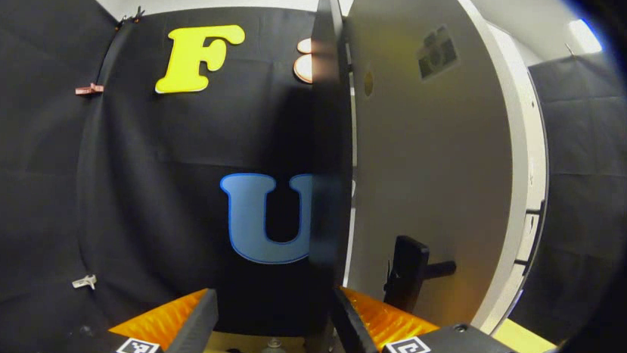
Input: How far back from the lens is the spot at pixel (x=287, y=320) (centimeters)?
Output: About 65.3 centimeters from the camera.
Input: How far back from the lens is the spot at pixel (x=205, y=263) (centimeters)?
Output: About 61.4 centimeters from the camera.
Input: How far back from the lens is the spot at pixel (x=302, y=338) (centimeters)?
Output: About 66.6 centimeters from the camera.
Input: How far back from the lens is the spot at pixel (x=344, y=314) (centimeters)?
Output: About 12.0 centimeters from the camera.
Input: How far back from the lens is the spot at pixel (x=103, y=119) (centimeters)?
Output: About 54.8 centimeters from the camera.
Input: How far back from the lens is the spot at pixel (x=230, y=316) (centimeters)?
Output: About 62.3 centimeters from the camera.
